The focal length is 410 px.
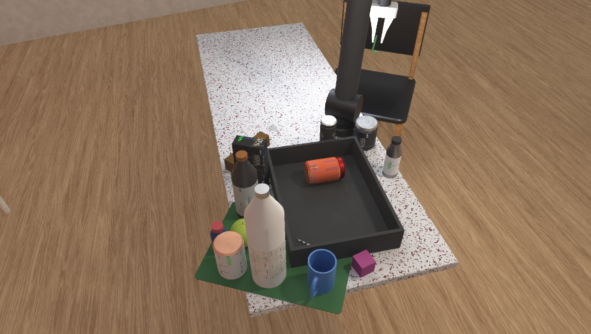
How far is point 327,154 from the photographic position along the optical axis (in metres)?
1.361

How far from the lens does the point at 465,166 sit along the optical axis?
2364mm

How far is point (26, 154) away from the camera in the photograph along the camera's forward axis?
2461mm

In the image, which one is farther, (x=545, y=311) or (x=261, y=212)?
(x=545, y=311)

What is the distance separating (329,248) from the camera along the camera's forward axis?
3.411 ft

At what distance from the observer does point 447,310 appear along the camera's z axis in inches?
67.53

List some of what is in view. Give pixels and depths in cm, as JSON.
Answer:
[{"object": "bottle", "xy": [243, 182], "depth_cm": 107.5}, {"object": "jar", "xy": [366, 131], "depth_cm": 135.1}]

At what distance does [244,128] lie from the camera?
59.15 inches

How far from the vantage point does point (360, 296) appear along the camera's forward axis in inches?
69.53

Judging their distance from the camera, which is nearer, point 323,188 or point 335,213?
point 335,213

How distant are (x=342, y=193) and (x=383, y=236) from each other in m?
0.235

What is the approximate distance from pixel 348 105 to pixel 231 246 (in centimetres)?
66.2

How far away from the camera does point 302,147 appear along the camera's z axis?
1315 millimetres

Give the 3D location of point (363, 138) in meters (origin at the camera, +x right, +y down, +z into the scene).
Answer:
(0.227, -0.094, 1.367)

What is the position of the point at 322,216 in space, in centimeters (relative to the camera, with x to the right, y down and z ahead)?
(7.8, 14.4, 118.5)

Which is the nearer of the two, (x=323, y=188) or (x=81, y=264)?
(x=323, y=188)

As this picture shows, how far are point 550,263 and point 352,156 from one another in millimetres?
1204

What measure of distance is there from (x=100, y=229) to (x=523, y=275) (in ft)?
6.599
